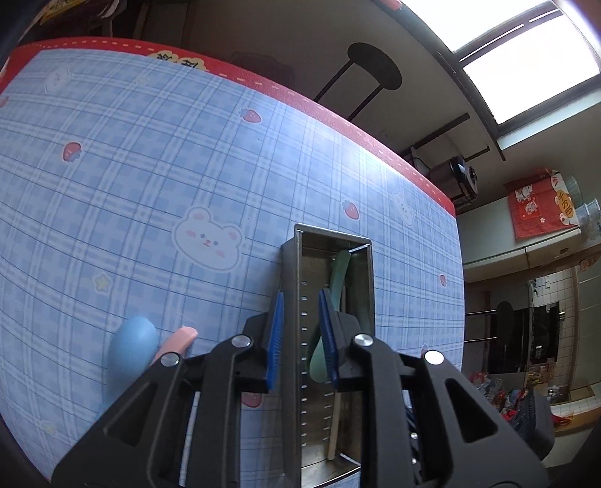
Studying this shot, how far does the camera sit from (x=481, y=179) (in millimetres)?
1322

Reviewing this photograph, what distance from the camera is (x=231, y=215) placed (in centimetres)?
22.4

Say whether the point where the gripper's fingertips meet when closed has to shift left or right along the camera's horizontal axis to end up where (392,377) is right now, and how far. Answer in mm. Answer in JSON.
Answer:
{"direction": "right", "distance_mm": 28}

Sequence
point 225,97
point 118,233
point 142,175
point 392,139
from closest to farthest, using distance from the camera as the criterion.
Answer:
point 118,233 → point 142,175 → point 225,97 → point 392,139

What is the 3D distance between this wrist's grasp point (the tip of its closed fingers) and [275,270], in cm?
10.5

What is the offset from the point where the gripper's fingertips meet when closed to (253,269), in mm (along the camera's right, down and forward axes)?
(-45, -7, 91)

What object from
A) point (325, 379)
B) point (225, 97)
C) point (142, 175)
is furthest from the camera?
point (225, 97)

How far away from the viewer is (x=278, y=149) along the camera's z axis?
0.276 meters

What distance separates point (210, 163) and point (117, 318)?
0.181m

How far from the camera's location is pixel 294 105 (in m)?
0.316

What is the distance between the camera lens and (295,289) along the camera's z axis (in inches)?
7.59

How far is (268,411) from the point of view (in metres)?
0.185

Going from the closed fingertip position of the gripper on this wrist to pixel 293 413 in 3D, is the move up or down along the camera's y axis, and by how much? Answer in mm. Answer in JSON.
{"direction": "down", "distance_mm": 114}

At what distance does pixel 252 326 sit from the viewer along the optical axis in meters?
0.090

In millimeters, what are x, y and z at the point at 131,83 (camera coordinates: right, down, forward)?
(-220, -206, 185)

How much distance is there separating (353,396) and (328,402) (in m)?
0.030

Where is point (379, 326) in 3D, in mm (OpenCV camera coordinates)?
(108, 115, 286)

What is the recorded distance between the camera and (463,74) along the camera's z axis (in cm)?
75.9

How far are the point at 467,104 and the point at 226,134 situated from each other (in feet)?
4.266

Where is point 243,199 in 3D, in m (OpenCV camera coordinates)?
(-0.059, -0.044, 0.235)

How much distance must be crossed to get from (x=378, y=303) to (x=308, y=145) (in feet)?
0.782

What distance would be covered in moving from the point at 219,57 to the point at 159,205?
1.030m

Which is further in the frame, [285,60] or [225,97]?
[285,60]

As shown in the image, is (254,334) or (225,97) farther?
(225,97)

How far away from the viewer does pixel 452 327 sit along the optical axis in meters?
0.396

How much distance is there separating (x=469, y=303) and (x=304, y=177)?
2.547 metres

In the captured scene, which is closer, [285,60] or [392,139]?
[285,60]
